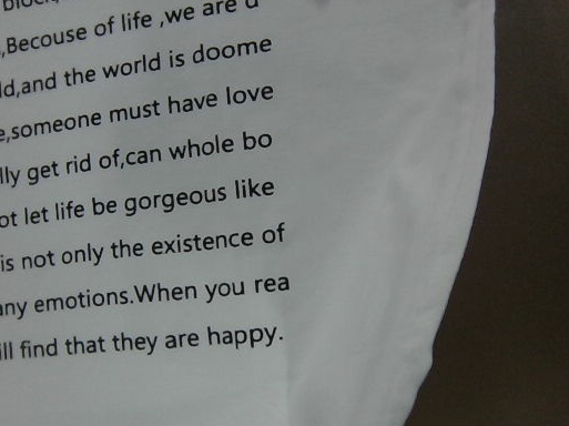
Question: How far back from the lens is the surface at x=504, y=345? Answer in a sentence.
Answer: The surface at x=504, y=345 sits 21.4 centimeters from the camera.

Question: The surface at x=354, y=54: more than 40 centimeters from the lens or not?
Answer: Nope.

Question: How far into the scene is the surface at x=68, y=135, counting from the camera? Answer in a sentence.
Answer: Looking through the camera, the surface at x=68, y=135 is about 26.2 centimeters away.

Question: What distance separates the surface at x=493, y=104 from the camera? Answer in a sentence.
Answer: The depth at the surface at x=493, y=104 is 21.6 centimeters.

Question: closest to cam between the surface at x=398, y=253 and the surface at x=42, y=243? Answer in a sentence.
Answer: Of the two, the surface at x=398, y=253 and the surface at x=42, y=243, the one nearest the camera is the surface at x=398, y=253.

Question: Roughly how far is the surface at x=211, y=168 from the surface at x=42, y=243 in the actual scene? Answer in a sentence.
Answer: The surface at x=211, y=168 and the surface at x=42, y=243 are 9.6 centimeters apart.

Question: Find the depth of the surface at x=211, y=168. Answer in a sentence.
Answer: Seen from the camera, the surface at x=211, y=168 lies at a depth of 24.4 centimeters.

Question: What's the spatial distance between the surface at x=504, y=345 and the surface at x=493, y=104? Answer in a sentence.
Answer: From the surface at x=504, y=345 to the surface at x=493, y=104 it is 10.2 centimeters.

